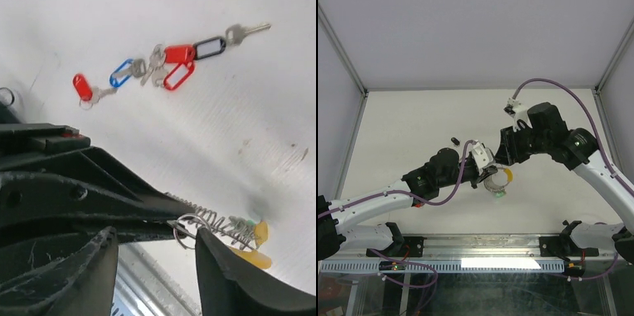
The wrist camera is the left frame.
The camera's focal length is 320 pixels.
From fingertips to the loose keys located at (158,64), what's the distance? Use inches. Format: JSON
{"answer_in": 13.6}
